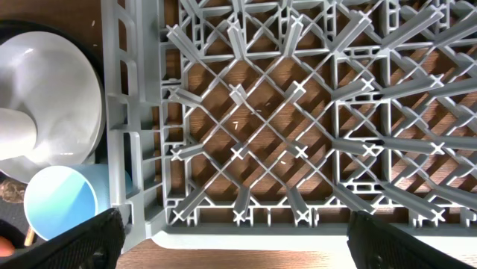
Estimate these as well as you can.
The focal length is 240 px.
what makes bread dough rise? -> yeast
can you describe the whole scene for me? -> a grey plastic dish rack with a lattice bottom and upright prongs sits empty on a dark wooden surface. to its left there's a light blue cup, along with a pale round plate-like item with something white on it. dark gripper fingers poke in at the bottom corners.
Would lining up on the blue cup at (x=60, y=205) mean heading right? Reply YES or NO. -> NO
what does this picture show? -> it shows an empty grey dish rack on a wooden surface, with a few pieces of dishware off to the left.
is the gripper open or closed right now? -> it's open
